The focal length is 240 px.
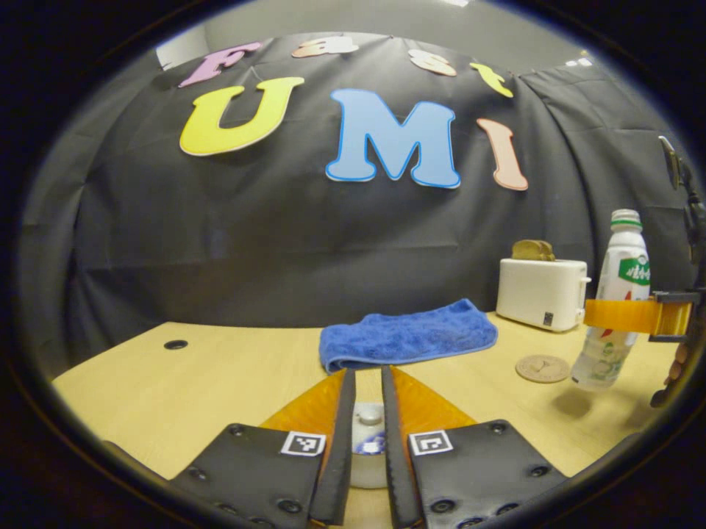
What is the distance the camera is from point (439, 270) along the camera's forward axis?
0.555m

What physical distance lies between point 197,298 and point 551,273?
799mm

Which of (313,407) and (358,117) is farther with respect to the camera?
(358,117)

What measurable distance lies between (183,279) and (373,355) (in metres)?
0.480

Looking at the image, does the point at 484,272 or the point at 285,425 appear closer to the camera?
the point at 285,425

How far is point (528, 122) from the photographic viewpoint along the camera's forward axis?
594mm

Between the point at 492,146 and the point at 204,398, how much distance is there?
3.130 ft

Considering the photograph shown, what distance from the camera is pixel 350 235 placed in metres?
0.522

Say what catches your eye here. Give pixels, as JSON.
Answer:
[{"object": "teapot lid", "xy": [370, 434]}]

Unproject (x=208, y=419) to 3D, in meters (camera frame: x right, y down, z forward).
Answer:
(-0.173, 0.200, 0.175)

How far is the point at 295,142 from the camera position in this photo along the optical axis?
0.477m

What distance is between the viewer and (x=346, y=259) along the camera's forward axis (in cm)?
52.7

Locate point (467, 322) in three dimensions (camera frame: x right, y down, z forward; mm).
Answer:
(236, 136, 440)

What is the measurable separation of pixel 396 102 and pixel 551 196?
2.153 feet

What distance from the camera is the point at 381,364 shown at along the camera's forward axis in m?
0.352

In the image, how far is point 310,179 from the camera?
494 millimetres

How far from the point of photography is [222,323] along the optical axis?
1.679 feet

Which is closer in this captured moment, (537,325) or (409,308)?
(537,325)
